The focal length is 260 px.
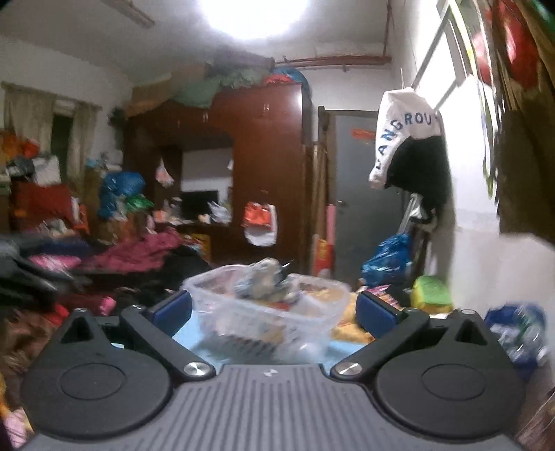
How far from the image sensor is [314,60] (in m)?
2.74

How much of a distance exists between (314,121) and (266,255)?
1.70 metres

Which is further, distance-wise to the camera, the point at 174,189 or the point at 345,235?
the point at 174,189

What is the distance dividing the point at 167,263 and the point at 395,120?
150.6 cm

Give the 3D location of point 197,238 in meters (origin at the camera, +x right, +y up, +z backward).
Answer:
(-0.899, -0.071, -2.930)

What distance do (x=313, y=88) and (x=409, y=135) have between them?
218.6 centimetres

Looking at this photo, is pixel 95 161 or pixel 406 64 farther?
pixel 95 161

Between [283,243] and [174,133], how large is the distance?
1947 millimetres

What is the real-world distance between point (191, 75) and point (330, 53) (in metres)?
1.79

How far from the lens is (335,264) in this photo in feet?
9.24

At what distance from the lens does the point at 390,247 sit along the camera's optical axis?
1700 mm

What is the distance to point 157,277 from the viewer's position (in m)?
1.27

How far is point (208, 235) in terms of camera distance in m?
2.93

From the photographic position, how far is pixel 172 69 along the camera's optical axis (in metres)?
3.23

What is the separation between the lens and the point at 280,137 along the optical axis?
2565 mm

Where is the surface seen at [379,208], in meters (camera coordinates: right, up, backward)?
(1.130, 0.263, -2.644)

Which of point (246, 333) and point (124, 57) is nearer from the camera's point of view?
point (246, 333)

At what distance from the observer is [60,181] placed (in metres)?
2.29

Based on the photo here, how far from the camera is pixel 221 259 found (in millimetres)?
2896

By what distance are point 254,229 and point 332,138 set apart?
135.7 centimetres

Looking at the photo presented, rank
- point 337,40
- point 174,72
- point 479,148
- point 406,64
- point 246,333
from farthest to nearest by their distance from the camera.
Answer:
point 174,72
point 337,40
point 406,64
point 479,148
point 246,333

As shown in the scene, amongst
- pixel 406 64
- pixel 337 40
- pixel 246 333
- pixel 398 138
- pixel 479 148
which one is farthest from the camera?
pixel 337 40

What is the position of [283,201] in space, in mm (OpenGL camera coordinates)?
(90, 313, -2622)
